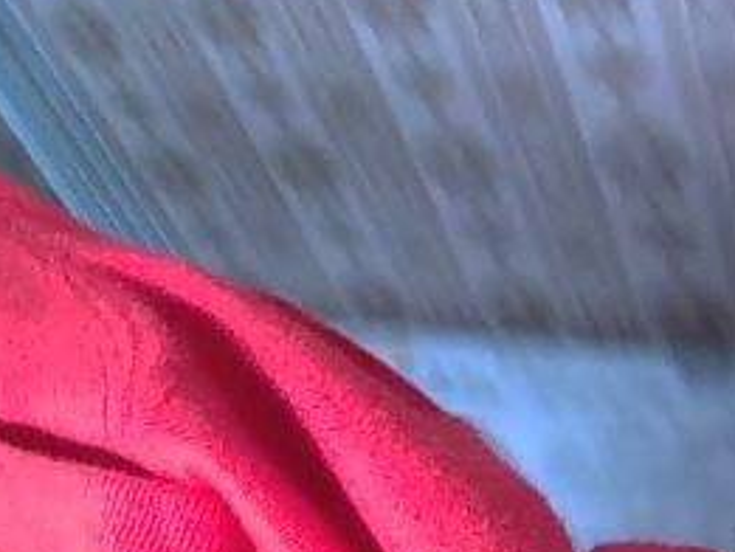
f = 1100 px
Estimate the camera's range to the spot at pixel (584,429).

About 29.9 in.

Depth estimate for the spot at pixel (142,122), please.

About 36.6 in.

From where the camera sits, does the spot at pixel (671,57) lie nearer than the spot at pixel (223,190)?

Yes.

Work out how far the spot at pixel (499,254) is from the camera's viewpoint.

About 32.6 in.

